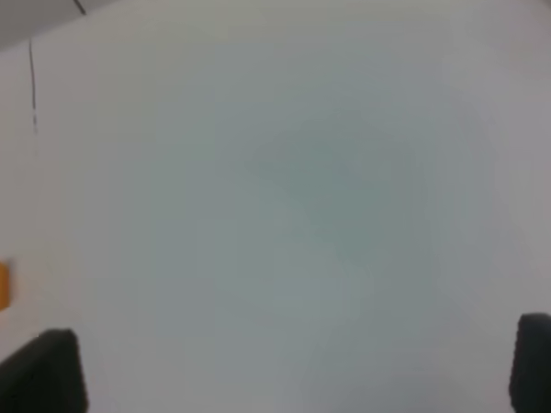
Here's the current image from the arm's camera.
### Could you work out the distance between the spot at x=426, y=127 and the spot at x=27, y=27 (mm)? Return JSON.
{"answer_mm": 404}

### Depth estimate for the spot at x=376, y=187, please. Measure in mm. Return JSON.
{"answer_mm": 392}

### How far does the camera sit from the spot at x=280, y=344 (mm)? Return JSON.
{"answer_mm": 327}

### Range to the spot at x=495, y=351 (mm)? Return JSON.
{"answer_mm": 316}

